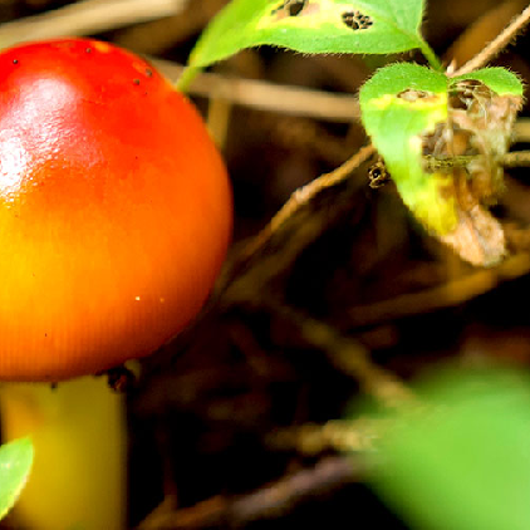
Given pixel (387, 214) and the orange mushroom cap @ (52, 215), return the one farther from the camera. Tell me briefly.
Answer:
The farther one is pixel (387, 214).
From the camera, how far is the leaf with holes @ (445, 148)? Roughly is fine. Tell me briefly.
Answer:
Maybe 5 in.
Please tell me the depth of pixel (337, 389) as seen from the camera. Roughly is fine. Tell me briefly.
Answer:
Roughly 8 in.
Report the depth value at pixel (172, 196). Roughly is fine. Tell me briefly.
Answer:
I'd say 6 in.
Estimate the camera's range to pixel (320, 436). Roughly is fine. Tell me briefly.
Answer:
Somewhere near 7 in.
